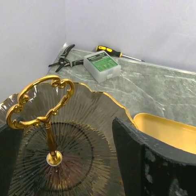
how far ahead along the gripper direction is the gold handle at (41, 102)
5.5 centimeters

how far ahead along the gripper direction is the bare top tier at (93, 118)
3.4 centimeters

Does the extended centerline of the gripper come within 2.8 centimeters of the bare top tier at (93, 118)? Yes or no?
no

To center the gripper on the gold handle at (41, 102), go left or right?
left

